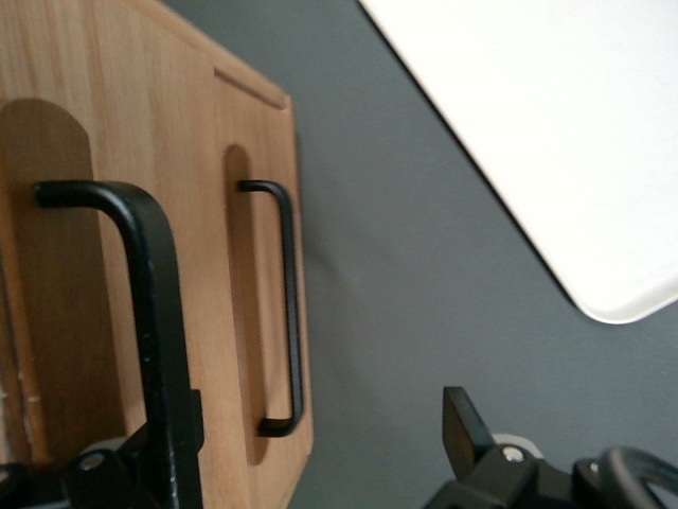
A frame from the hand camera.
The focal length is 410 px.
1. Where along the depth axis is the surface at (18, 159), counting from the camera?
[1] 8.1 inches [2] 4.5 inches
2
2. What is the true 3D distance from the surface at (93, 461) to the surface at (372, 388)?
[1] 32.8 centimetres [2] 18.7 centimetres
1
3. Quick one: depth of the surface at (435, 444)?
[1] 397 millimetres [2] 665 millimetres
1
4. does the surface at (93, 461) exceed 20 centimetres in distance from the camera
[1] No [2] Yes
1
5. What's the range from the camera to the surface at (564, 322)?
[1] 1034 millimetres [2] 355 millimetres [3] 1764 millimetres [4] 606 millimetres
2
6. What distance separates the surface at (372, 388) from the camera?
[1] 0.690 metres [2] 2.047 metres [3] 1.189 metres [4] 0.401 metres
4
